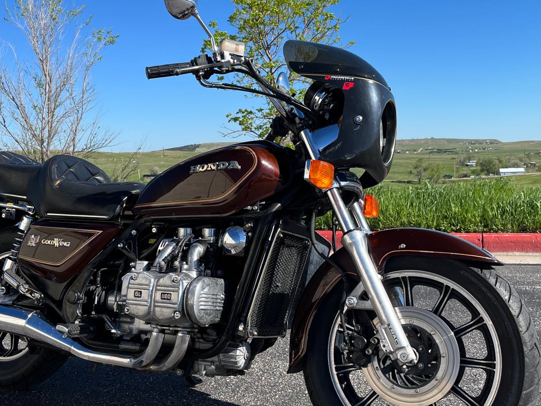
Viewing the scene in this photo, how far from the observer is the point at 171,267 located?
2.96m

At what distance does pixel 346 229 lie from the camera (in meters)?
2.62

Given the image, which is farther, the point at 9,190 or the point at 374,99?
the point at 9,190

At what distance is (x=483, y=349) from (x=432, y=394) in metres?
1.95

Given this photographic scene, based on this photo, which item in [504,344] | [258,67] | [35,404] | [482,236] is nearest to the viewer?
[504,344]

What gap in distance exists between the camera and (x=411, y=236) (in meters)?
2.64

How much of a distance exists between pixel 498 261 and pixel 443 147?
38402 millimetres

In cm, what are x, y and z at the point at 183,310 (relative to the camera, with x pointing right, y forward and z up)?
(-38, 278, -47)

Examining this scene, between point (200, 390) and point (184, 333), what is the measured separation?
90cm

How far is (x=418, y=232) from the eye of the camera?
2634mm

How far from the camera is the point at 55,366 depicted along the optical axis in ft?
11.6

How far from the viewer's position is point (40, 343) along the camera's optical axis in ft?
10.8

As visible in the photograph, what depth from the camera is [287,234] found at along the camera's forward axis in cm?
286

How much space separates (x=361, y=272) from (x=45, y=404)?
1.95m

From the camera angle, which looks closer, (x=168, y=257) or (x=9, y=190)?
(x=168, y=257)

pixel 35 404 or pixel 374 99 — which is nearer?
pixel 374 99

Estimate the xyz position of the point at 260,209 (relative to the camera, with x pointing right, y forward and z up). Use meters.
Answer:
(-0.04, 2.79, -0.03)

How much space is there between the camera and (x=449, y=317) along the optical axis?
4640mm

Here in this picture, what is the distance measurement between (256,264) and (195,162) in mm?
544

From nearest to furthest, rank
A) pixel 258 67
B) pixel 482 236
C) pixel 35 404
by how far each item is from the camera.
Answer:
pixel 258 67 < pixel 35 404 < pixel 482 236

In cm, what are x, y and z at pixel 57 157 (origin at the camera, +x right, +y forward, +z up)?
(-115, 347, 25)

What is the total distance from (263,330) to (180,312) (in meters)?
0.39

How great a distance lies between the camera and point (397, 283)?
270 centimetres
